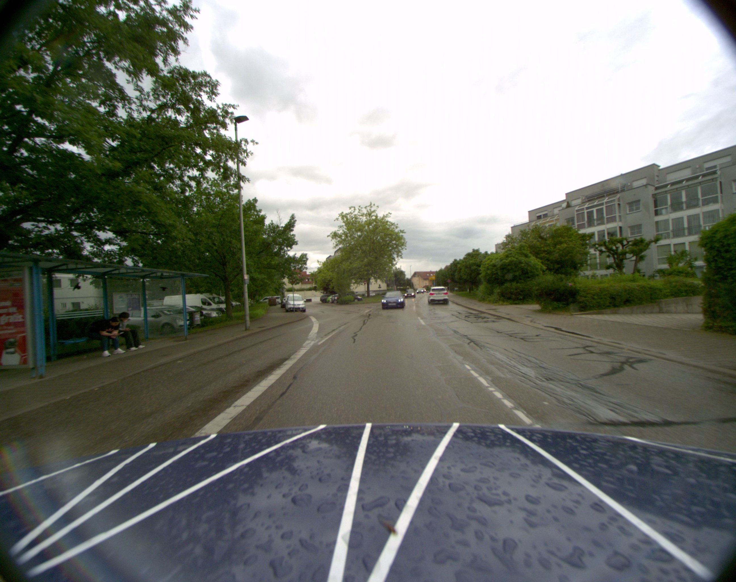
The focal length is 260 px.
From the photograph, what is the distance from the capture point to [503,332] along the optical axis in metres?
9.13

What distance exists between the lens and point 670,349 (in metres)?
5.90

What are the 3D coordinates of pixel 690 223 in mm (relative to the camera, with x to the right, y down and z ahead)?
(33194, -7307, 26737)

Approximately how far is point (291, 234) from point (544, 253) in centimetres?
2374

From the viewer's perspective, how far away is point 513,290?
17919 millimetres

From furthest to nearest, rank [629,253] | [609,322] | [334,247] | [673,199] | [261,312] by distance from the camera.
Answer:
[334,247]
[673,199]
[629,253]
[261,312]
[609,322]

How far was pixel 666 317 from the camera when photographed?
11329mm

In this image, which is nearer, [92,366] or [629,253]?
[92,366]

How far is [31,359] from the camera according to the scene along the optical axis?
201 inches

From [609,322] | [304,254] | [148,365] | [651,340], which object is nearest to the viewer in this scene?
[148,365]

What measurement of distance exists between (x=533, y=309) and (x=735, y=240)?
1002cm

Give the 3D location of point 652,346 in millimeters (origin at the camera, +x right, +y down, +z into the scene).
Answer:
(6748, 1259, 6159)

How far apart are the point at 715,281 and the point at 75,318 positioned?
18096mm

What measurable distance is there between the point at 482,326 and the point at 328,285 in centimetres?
4462

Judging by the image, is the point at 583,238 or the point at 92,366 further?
the point at 583,238

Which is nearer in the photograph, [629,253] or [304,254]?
[304,254]

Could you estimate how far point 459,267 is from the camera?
34072mm

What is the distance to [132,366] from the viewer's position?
6.17m

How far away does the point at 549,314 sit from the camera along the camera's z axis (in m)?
12.2

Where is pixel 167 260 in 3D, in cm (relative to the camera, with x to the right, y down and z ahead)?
(-844, -140, 1082)

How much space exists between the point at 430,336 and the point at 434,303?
56.9 ft

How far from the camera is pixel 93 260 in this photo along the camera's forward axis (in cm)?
1330

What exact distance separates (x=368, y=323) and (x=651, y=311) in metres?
13.9
